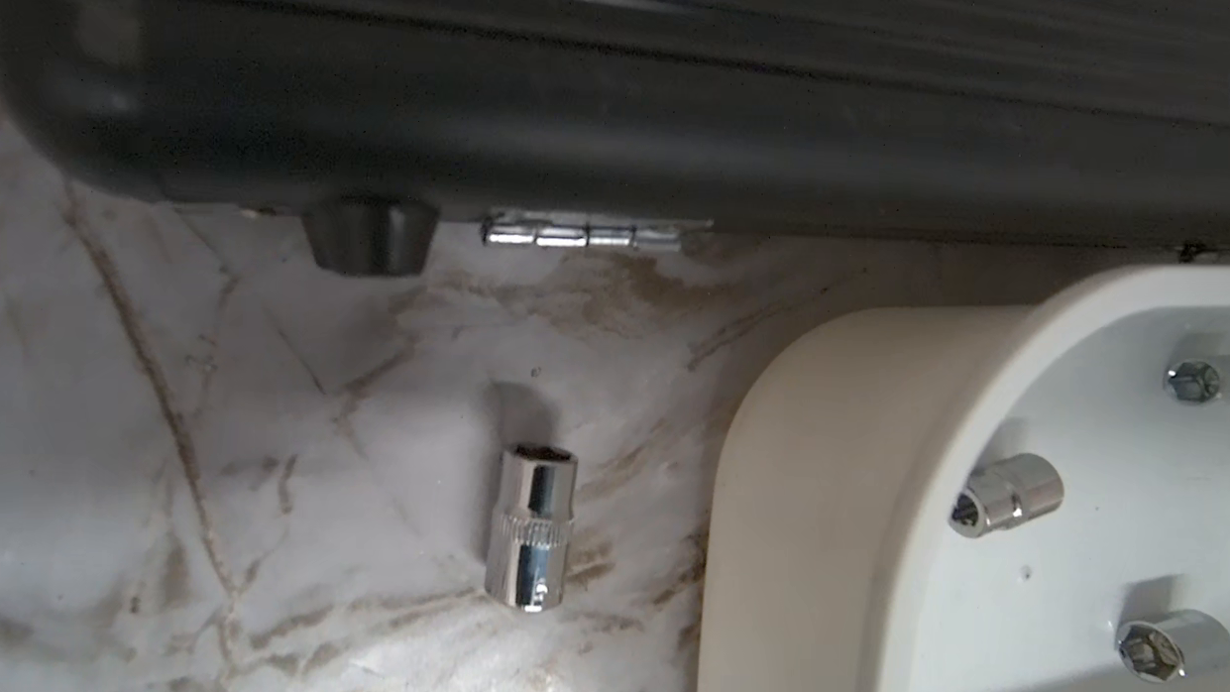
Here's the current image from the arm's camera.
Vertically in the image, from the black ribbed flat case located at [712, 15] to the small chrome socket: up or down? down
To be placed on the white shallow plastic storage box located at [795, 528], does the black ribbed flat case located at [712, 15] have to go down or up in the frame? down
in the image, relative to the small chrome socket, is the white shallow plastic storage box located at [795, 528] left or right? right
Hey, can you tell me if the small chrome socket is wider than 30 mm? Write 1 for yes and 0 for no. 0
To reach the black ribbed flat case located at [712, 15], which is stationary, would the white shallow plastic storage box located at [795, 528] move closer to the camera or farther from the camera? closer
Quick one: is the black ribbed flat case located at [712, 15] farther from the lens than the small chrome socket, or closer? closer
